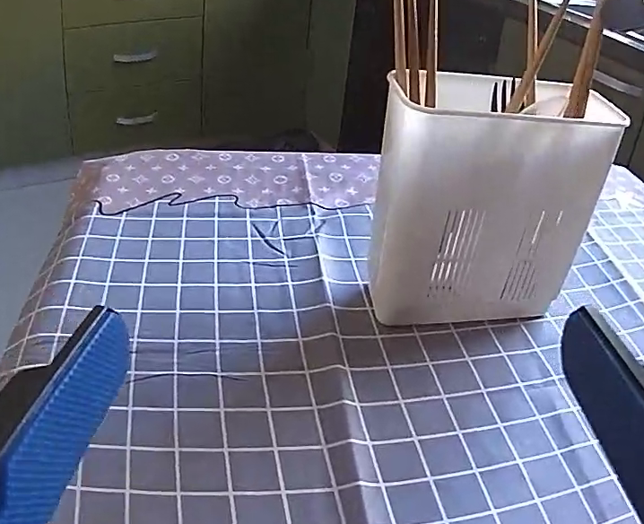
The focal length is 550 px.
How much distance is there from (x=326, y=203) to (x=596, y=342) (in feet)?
1.302

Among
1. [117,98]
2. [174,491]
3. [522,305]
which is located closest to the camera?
[174,491]

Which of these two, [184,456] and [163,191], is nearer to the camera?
[184,456]

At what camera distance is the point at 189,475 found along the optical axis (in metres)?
0.268

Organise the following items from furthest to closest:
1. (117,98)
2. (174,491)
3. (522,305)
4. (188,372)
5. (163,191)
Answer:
(117,98) → (163,191) → (522,305) → (188,372) → (174,491)

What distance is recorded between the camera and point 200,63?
68.69 inches

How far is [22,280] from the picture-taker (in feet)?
4.489

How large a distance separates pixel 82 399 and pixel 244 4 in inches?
71.67

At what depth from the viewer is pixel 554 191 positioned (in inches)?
12.13

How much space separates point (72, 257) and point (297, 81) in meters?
1.724

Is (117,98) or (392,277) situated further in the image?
(117,98)

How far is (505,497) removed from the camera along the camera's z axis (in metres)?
0.267

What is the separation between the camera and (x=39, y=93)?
5.031ft

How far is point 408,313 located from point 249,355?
0.350ft

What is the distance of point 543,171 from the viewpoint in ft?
0.977

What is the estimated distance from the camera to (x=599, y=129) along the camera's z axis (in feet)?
0.929

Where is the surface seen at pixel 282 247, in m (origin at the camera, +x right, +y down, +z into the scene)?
(-0.031, -0.011, 0.431)

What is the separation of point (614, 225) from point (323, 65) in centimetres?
153.6

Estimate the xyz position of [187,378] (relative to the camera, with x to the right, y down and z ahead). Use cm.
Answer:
(-7.9, 7.1, 31.9)

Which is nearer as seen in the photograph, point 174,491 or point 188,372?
point 174,491

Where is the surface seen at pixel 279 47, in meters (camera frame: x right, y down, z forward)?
(-0.156, -0.755, 1.847)

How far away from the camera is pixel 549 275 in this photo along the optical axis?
35.5 centimetres

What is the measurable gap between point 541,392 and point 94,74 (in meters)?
1.673
